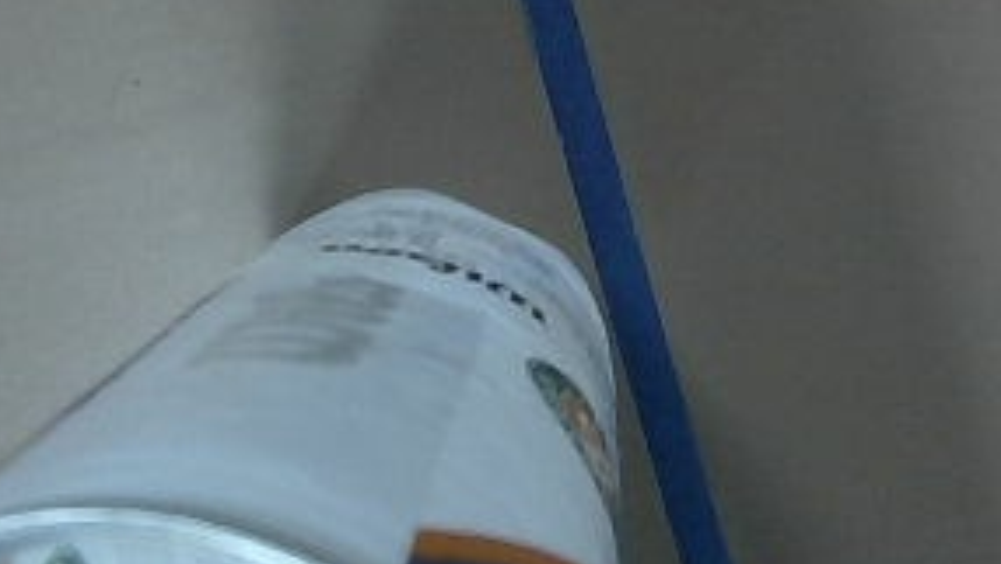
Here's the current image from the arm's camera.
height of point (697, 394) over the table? 0.0 in
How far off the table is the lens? 12.8 in
